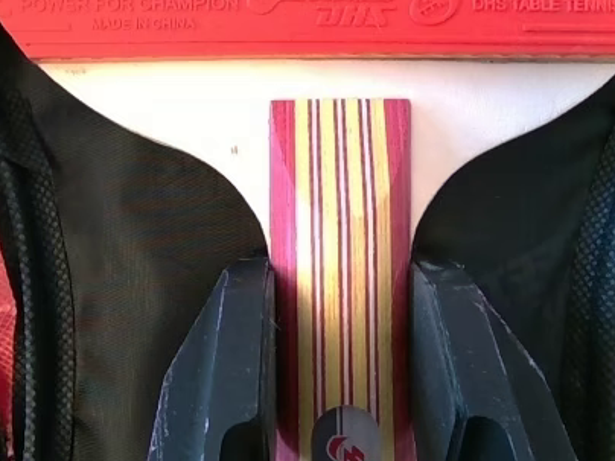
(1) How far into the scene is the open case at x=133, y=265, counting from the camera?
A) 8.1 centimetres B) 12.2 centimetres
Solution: B
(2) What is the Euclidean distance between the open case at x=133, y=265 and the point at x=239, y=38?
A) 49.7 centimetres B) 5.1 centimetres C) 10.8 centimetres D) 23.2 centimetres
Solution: B
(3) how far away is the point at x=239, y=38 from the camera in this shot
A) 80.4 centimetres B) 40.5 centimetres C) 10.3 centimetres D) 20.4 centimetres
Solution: C
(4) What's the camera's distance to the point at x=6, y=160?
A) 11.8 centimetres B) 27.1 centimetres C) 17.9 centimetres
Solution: A
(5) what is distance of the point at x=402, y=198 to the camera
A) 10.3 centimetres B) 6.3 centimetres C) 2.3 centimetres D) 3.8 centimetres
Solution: A
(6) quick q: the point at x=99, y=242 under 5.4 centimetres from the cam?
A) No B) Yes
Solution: A
